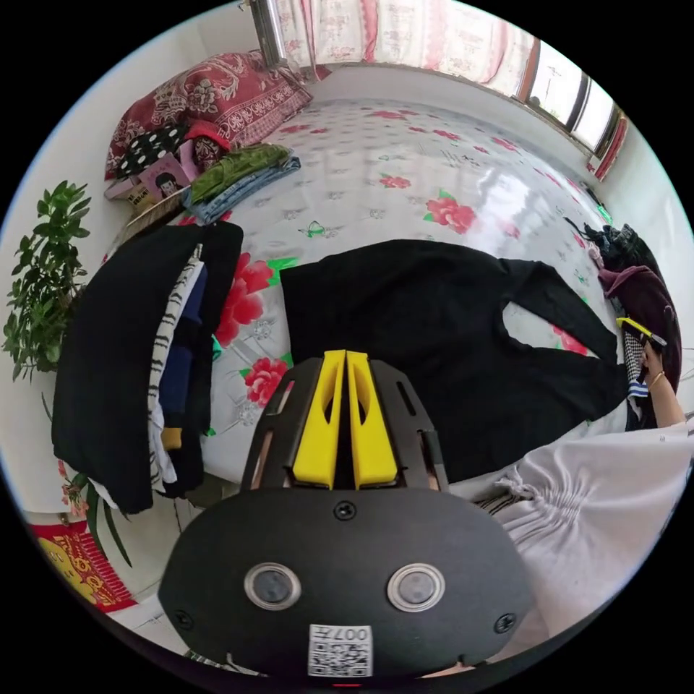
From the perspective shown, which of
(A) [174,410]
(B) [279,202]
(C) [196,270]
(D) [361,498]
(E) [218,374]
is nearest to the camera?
(D) [361,498]

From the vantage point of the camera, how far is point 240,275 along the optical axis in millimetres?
309

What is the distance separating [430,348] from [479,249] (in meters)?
0.25

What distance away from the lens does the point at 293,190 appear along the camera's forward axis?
375mm

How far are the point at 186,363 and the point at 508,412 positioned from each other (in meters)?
0.42

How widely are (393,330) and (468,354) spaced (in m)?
0.11

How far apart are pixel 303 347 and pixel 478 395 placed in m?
0.24

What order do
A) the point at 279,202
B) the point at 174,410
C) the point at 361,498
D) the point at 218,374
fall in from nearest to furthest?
the point at 361,498
the point at 174,410
the point at 218,374
the point at 279,202

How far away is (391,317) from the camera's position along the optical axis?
0.27 metres

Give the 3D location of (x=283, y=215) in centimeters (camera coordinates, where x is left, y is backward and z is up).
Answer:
(13.7, -34.9, 27.8)

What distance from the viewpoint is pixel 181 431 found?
0.607 ft

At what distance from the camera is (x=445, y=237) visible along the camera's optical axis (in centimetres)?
32.4

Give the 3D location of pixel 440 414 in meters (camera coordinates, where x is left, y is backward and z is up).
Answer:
(-0.109, -0.227, -0.077)

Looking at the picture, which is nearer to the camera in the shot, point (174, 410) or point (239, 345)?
point (174, 410)

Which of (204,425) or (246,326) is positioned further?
(246,326)

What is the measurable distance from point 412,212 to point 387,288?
0.692 feet

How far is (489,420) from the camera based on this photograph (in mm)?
224

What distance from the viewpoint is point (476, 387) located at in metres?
0.23

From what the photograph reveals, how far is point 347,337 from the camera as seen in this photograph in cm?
26.9

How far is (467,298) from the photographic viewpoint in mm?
272

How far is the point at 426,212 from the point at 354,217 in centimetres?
15.0

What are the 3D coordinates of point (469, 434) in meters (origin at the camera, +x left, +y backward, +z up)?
(-0.151, -0.221, -0.106)

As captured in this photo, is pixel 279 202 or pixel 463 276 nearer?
pixel 463 276
